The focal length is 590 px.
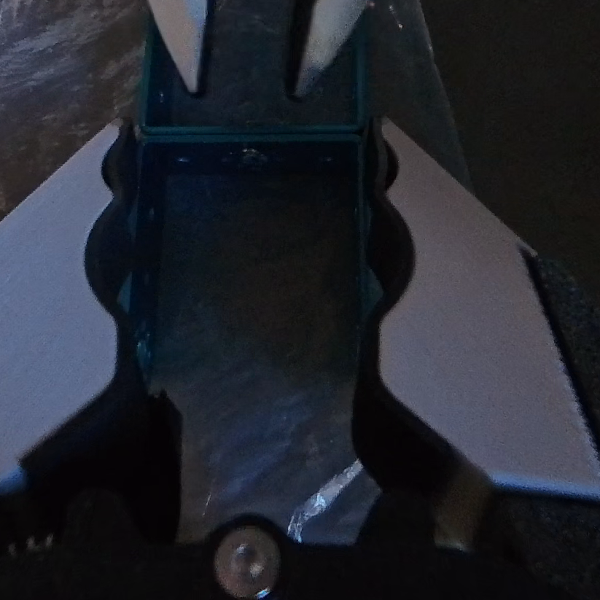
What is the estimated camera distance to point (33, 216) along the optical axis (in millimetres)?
96

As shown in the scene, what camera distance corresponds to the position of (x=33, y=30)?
0.167 metres

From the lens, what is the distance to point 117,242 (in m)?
0.101

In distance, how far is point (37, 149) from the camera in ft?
0.534

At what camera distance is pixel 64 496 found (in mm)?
71

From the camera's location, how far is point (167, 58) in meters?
0.155

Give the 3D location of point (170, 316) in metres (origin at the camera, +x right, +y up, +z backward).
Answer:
(-0.036, -0.003, -0.158)

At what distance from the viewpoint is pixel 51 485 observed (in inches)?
2.67

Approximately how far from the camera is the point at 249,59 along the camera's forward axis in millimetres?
165

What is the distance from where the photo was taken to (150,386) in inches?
6.15
